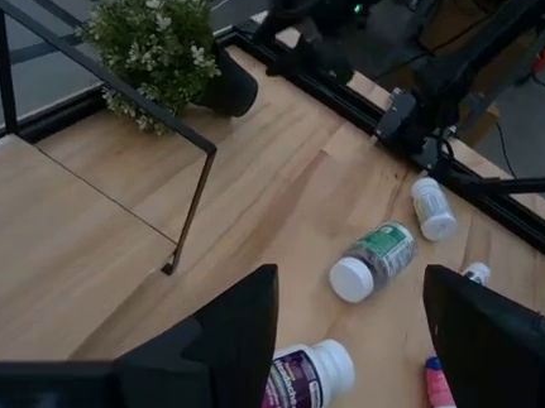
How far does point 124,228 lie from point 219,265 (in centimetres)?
11.0

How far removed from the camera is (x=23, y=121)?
0.464 meters

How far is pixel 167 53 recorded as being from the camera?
0.486 meters

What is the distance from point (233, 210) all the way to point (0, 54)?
10.42 inches

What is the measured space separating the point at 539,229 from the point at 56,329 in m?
0.768

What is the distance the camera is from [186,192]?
1.663 ft

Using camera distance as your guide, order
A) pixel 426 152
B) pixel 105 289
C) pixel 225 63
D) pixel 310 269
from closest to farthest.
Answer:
pixel 105 289 < pixel 310 269 < pixel 225 63 < pixel 426 152

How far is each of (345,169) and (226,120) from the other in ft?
0.644

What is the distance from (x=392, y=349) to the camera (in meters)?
0.461

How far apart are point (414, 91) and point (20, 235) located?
602 millimetres

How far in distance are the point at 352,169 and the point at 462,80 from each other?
0.219 m

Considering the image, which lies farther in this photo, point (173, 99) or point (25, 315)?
point (173, 99)

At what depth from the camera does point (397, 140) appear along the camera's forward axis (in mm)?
709

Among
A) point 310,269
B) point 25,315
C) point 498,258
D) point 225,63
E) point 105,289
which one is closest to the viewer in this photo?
point 25,315

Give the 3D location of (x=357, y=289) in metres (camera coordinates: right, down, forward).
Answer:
(0.096, 0.097, 0.452)

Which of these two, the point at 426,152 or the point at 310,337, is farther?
the point at 426,152

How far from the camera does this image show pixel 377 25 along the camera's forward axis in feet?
10.898

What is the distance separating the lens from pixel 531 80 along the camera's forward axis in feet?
12.999

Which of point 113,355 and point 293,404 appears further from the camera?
point 113,355

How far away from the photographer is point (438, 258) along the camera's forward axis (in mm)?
588

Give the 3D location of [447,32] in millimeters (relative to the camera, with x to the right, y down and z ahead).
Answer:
(1020, -1007, 2308)

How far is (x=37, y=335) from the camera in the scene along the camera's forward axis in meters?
0.318

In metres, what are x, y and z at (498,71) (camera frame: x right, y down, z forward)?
(1.233, -0.726, 2.115)
